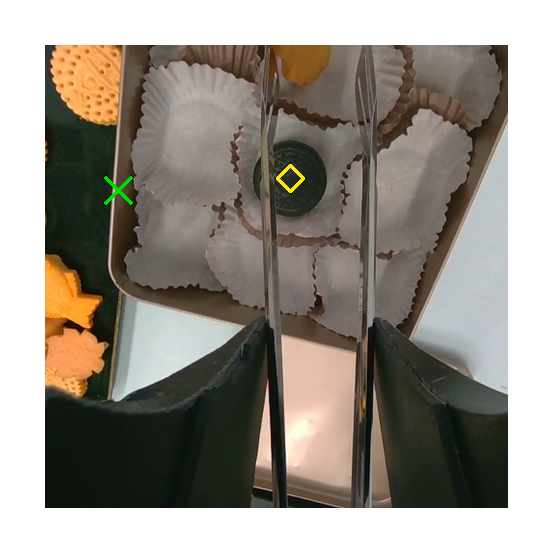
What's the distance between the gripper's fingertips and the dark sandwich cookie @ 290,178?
0.118 metres in a straight line.
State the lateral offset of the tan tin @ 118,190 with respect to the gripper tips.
For the tan tin @ 118,190: 0.110 metres left.
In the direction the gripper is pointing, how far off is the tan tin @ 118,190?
0.084 metres along the approach axis.
